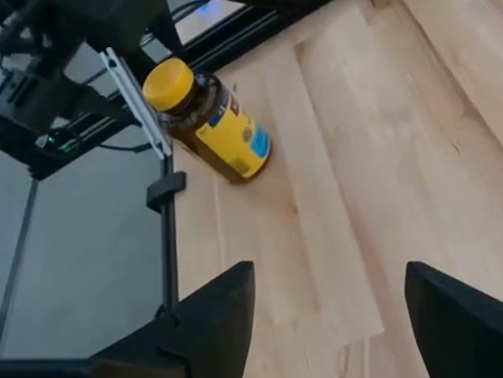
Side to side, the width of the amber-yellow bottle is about 0.06 m.
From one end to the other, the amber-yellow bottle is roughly 0.14 m.
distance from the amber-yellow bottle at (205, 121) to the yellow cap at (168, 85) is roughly 0.04 m
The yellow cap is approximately 0.05 m in width.
